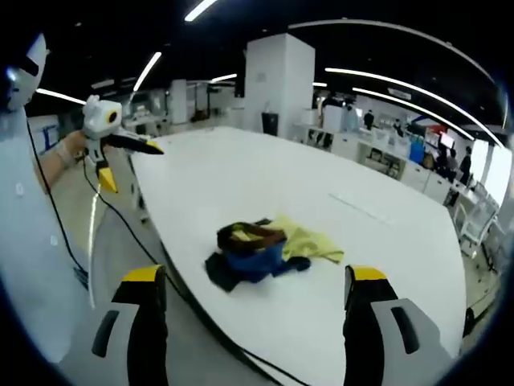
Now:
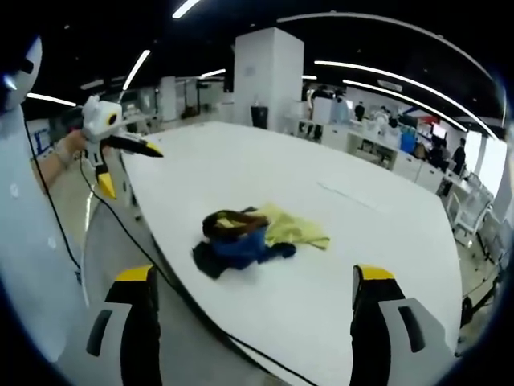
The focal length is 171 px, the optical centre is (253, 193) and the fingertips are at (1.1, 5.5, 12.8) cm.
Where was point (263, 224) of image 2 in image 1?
[281, 239]
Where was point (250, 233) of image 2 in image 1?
[268, 248]
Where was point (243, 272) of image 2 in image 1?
[257, 286]
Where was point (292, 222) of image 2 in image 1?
[308, 236]
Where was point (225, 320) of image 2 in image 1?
[236, 332]
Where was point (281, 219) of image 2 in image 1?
[296, 233]
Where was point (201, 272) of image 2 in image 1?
[214, 284]
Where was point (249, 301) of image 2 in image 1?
[262, 315]
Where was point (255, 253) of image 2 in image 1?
[271, 267]
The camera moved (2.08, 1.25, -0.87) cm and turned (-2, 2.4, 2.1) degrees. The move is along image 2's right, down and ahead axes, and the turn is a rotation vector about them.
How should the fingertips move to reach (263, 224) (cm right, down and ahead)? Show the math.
In image 1: (281, 239)
Lens distortion: too large to triangulate
Estimated depth ≈ 31.1 cm
Right of the camera ≈ 1.8 cm
Down from the camera ≈ 5.8 cm
Offset = (right, down, depth) - fingertips = (1.8, 5.8, 31.1) - (1.1, 5.5, 12.8) = (0.7, 0.3, 18.3) cm
Between the fingers? no
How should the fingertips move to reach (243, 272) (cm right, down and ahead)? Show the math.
In image 1: (257, 286)
Lens distortion: too large to triangulate
Estimated depth ≈ 31.5 cm
Right of the camera ≈ -2.1 cm
Down from the camera ≈ 15.9 cm
Offset = (right, down, depth) - fingertips = (-2.1, 15.9, 31.5) - (1.1, 5.5, 12.8) = (-3.2, 10.4, 18.7) cm
Between the fingers? no
